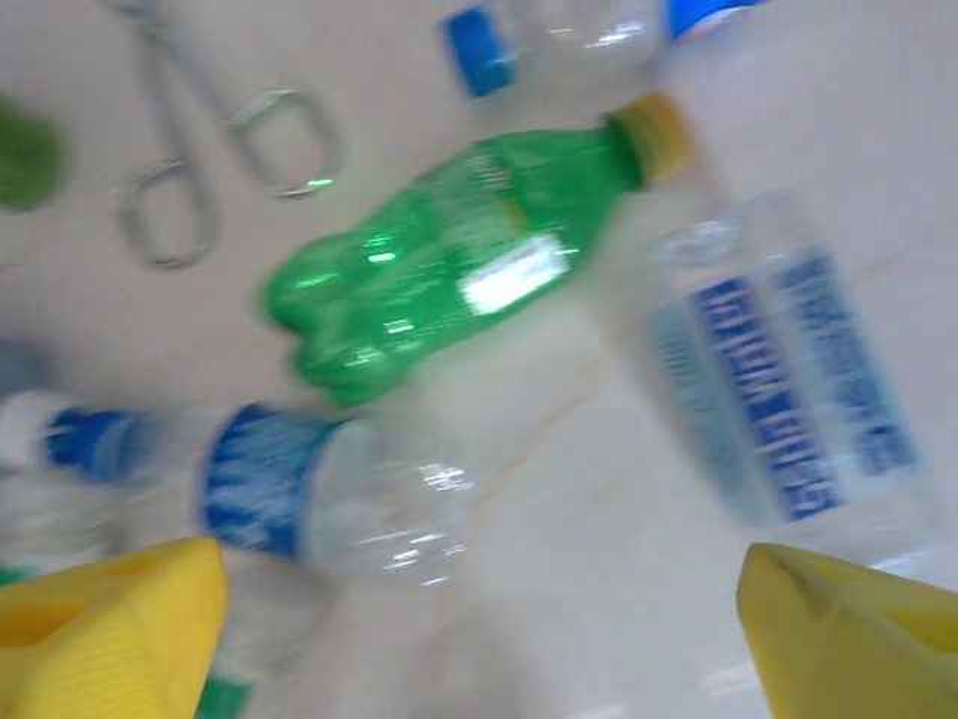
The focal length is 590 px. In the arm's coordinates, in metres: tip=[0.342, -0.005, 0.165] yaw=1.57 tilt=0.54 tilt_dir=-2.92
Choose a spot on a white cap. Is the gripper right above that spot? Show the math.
White cap: at (27, 412)
Where the gripper would land: (530, 460)
Offset right in the picture ≈ -0.195 m
Offset up in the picture ≈ 0.020 m
Picture right, in the arm's axes = (cos(yaw), sin(yaw)) = (cos(1.57), sin(1.57)) = (0.001, 1.000)
Picture up, in the arm's axes = (-sin(yaw), cos(yaw)) = (-1.000, 0.001)
Move = offset right × picture right + offset up × picture up = -0.195 × (0.001, 1.000) + 0.020 × (-1.000, 0.001) = (-0.020, -0.195) m
New position = tip + move = (0.342, -0.005) + (-0.020, -0.195) = (0.322, -0.200) m
Distance to move = √((-0.020)² + (-0.195)²) = 0.196 m
Lined up (within 0.02 m)? 0.196 ≥ 0.02, so no
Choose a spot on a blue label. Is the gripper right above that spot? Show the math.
Blue label: at (267, 453)
Where the gripper would land: (530, 460)
Offset right in the picture ≈ -0.088 m
Offset up in the picture ≈ 0.007 m
Picture right, in the arm's axes = (cos(yaw), sin(yaw)) = (cos(1.57), sin(1.57)) = (0.001, 1.000)
Picture up, in the arm's axes = (-sin(yaw), cos(yaw)) = (-1.000, 0.001)
Move = offset right × picture right + offset up × picture up = -0.088 × (0.001, 1.000) + 0.007 × (-1.000, 0.001) = (-0.007, -0.088) m
New position = tip + move = (0.342, -0.005) + (-0.007, -0.088) = (0.335, -0.093) m
Distance to move = √((-0.007)² + (-0.088)²) = 0.088 m
Lined up (within 0.02 m)? 0.088 ≥ 0.02, so no
